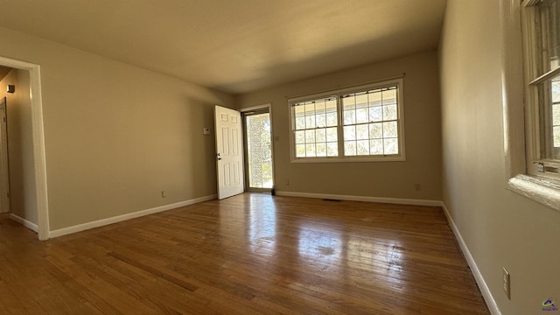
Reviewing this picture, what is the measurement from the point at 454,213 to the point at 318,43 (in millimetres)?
2769

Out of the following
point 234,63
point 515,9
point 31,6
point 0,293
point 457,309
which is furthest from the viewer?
point 234,63

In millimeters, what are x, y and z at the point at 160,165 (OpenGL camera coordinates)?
(-2207, -154, -4141)

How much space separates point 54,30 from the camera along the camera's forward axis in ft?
8.79

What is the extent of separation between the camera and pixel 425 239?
234 centimetres

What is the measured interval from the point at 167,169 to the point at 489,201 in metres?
4.47

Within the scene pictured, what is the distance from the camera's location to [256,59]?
12.2 ft

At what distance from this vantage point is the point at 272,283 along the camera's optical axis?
167 cm

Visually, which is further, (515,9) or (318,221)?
(318,221)

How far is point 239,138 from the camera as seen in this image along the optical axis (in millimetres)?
5688

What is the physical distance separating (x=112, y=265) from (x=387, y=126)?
433cm

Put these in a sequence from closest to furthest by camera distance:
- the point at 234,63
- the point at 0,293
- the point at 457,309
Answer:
1. the point at 457,309
2. the point at 0,293
3. the point at 234,63

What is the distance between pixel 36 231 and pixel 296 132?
4517 mm

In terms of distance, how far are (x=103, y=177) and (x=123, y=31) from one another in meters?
2.08

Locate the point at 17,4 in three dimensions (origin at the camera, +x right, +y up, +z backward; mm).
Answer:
(-2602, 1516, -2225)

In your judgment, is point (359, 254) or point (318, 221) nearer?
point (359, 254)

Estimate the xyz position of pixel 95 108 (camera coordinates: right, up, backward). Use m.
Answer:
(-2.73, 0.73, -3.32)

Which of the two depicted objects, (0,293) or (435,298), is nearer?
(435,298)

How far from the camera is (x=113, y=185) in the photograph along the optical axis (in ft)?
11.4

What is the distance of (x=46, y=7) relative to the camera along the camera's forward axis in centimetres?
227

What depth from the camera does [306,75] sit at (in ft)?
15.1

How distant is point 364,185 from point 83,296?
4.06m

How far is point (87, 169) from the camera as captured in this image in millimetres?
3223
